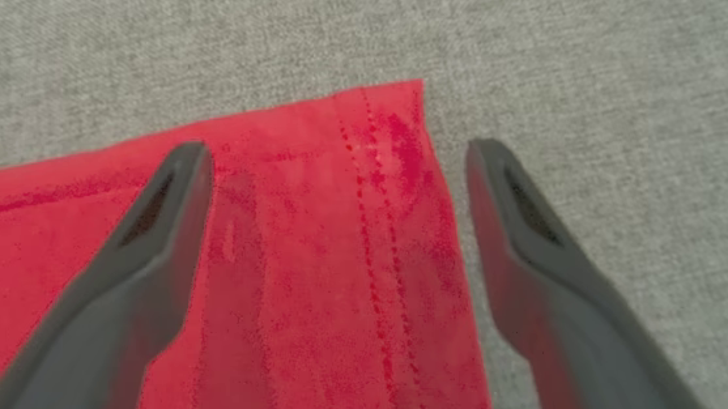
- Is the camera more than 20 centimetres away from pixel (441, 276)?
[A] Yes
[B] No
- B
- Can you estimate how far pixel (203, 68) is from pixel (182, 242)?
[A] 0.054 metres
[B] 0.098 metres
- A
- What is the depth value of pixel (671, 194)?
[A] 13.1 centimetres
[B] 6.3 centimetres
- A
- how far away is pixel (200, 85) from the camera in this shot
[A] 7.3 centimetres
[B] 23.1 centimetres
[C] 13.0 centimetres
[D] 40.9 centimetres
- C
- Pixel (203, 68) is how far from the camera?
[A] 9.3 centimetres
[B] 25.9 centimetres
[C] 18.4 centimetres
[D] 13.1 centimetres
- D
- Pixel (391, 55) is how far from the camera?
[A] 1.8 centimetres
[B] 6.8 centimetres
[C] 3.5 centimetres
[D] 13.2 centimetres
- D
